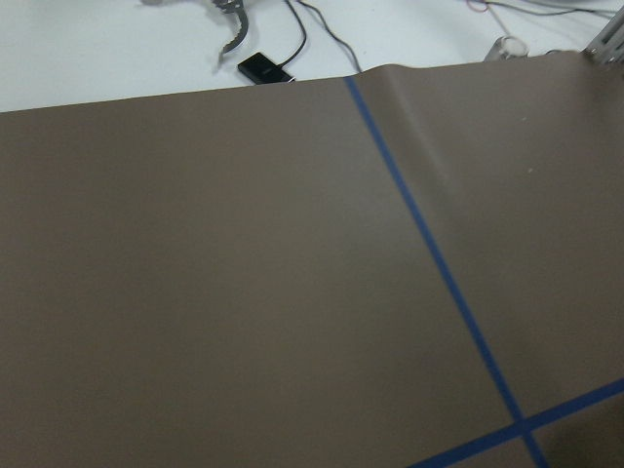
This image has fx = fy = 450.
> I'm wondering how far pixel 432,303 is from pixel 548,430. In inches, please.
5.6 inches
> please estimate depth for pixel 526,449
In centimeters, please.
37.5 centimeters
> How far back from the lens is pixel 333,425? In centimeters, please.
34.8 centimeters
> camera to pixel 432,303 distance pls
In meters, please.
0.425 meters
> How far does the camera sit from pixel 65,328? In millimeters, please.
335 millimeters
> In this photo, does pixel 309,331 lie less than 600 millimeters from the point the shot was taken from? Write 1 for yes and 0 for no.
1
